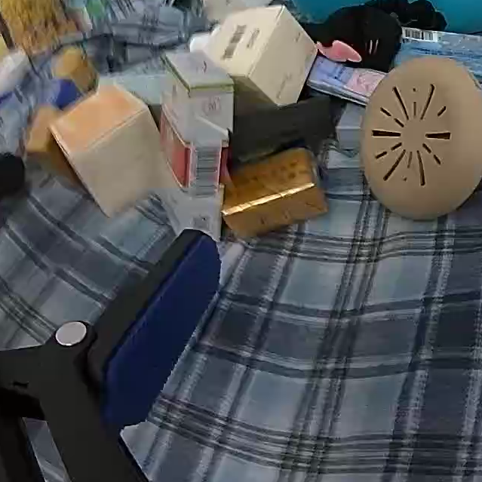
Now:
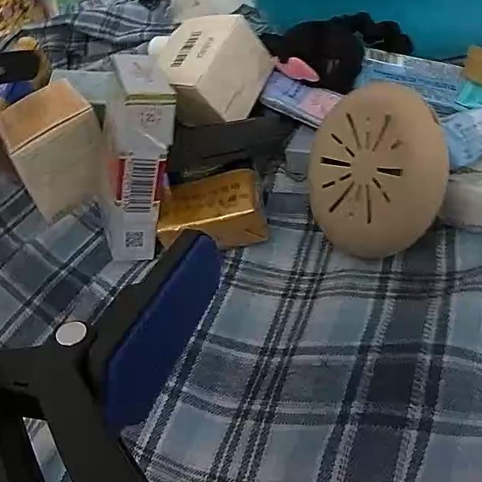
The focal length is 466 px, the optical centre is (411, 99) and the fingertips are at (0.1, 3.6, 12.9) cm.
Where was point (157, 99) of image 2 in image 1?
[216, 89]
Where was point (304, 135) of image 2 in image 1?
[352, 112]
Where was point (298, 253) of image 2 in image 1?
[357, 221]
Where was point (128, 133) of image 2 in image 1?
[191, 123]
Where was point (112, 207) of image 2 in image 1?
[178, 195]
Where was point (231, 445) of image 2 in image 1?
[309, 404]
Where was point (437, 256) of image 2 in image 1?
out of view
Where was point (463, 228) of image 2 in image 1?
out of view
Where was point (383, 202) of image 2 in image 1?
[434, 165]
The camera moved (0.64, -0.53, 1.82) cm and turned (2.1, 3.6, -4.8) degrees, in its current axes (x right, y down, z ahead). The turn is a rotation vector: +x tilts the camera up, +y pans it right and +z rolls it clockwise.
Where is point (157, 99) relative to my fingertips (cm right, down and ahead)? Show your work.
In image 1: (216, 89)
Lens distortion: too large to triangulate
Depth by eye ≈ 17.6 cm
Right of the camera ≈ -10.8 cm
Down from the camera ≈ 0.0 cm
From the fingertips = (right, down, depth) − fingertips = (-10.8, 0.0, 17.6) − (0.1, 3.6, 12.9) = (-10.9, -3.6, 4.7) cm
Between the fingers? no
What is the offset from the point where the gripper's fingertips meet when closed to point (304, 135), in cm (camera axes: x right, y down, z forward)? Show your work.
In image 1: (352, 112)
Lens distortion: too large to triangulate
Depth by eye ≈ 25.4 cm
Right of the camera ≈ -6.0 cm
Down from the camera ≈ 2.0 cm
From the fingertips = (right, down, depth) − fingertips = (-6.0, 2.0, 25.4) − (0.1, 3.6, 12.9) = (-6.1, -1.6, 12.5) cm
Between the fingers? no
